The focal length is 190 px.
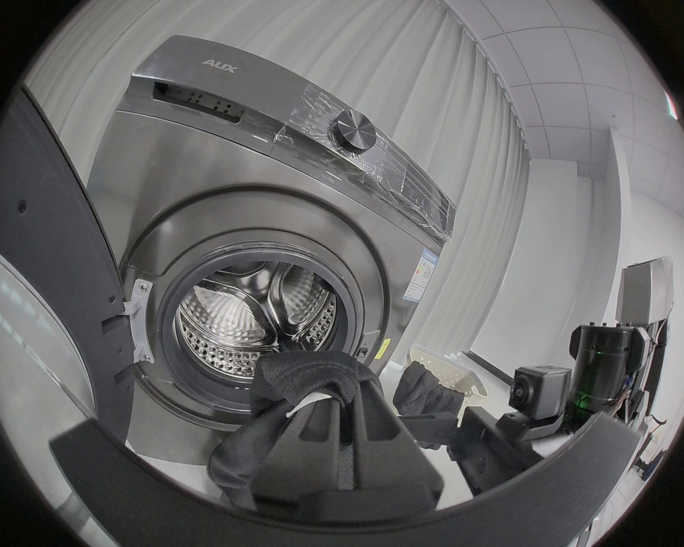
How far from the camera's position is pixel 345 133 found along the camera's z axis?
18.9 centimetres

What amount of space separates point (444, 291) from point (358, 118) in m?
1.239

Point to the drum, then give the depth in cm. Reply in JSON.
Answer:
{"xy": [249, 320], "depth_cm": 53.2}

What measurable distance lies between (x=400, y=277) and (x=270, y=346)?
49.4 cm

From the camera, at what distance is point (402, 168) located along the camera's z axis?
0.854 ft

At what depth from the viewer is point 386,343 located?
382 millimetres

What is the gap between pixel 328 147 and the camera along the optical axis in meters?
0.194

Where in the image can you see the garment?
(306, 370)

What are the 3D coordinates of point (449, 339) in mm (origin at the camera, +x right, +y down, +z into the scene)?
(982, 605, 1492)

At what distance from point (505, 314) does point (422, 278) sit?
7.520 ft

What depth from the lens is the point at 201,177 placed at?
0.503ft

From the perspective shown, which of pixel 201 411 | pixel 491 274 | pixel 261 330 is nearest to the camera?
pixel 201 411

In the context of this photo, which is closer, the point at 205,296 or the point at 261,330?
the point at 205,296

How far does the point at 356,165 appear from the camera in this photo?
0.218m

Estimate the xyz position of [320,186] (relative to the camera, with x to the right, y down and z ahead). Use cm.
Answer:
(-2.5, -10.7, 21.4)

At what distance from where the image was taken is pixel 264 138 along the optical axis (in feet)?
0.544

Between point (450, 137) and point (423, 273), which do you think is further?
point (450, 137)

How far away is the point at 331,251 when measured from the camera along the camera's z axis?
0.876 ft

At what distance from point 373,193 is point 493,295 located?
238.1 cm
